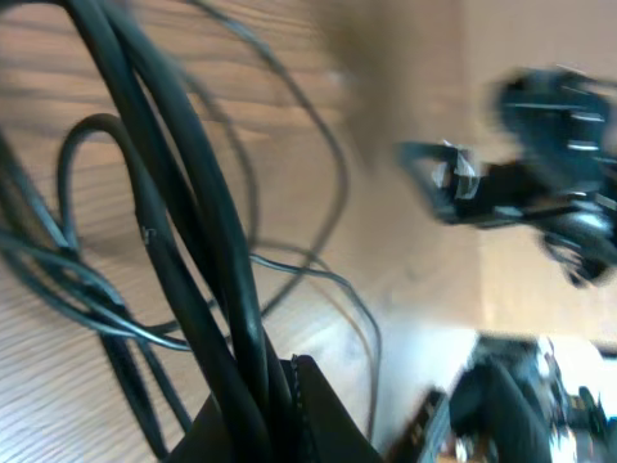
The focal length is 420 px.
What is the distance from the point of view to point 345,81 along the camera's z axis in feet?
1.35

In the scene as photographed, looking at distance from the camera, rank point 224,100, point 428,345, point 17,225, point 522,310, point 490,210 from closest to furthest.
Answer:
point 17,225
point 224,100
point 490,210
point 428,345
point 522,310

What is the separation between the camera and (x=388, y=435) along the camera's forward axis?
50.4 centimetres

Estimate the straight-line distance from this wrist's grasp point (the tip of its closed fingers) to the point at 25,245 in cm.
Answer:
13.4

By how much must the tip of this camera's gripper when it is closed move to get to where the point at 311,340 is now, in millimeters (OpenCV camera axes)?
(11, 59, 263)

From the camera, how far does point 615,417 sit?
68.97 inches

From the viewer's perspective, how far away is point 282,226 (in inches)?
12.69

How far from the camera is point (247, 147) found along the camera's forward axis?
28.8 cm

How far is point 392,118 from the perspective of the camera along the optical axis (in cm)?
51.8

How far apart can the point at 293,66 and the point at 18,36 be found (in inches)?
8.30

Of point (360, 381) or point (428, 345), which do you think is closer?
point (360, 381)

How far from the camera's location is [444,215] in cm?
35.8

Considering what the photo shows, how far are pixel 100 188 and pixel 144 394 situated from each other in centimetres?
11.1

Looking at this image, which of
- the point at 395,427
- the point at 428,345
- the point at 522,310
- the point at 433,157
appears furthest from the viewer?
the point at 522,310

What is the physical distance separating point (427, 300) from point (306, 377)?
580 mm

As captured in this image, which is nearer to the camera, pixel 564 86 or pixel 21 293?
pixel 21 293

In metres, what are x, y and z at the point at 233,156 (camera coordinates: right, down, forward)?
(-0.051, -0.050, 0.276)

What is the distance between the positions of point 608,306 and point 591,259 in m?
0.58

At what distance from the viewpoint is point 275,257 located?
0.32 meters

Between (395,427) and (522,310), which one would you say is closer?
(395,427)

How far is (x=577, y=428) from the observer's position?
174.4cm

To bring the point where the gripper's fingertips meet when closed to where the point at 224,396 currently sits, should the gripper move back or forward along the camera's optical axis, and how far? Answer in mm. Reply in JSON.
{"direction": "back", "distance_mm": 25}

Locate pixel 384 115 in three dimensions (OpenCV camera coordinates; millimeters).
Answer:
(88, -136, 498)

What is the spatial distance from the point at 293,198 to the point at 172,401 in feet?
0.57

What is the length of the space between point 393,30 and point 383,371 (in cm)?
41.0

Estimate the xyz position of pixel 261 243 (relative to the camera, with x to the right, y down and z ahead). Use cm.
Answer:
(-3.5, 0.9, 30.2)

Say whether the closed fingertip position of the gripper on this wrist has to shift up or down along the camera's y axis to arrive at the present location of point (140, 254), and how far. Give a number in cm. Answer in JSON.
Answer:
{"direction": "up", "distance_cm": 2.2}
